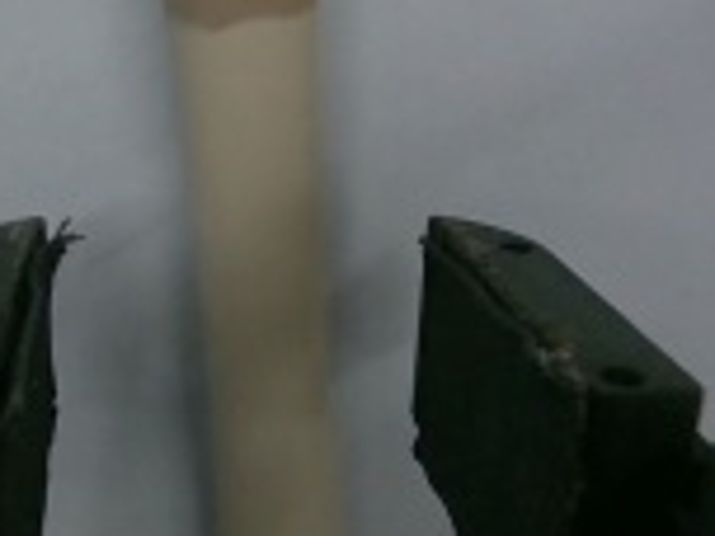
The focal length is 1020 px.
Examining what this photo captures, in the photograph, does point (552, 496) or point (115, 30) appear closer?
point (552, 496)

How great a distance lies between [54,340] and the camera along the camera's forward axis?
0.359ft

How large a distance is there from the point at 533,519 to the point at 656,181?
0.187ft

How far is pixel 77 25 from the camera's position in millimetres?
104

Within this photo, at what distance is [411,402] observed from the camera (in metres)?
0.111

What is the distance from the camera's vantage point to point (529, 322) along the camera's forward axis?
0.079m

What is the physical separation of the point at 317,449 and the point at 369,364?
0.46 inches

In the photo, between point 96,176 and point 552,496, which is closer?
point 552,496

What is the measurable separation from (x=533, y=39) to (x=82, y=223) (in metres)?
0.053

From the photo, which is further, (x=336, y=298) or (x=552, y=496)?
(x=336, y=298)

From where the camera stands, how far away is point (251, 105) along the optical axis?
0.335 ft

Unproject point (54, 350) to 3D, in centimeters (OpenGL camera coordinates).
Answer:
(-3.4, -0.9, -11.0)

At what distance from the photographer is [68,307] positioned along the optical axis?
10.9 centimetres

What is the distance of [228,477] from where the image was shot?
0.112m

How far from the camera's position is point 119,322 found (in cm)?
11.1

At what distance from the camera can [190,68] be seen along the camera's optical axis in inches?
4.00

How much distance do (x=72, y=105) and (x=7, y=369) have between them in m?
0.041

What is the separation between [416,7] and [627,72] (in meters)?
0.025

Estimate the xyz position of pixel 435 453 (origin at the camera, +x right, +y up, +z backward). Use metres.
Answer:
(0.006, -0.016, -0.094)

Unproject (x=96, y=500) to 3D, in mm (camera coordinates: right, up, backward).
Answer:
(-30, -27, -114)

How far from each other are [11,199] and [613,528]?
0.221 feet
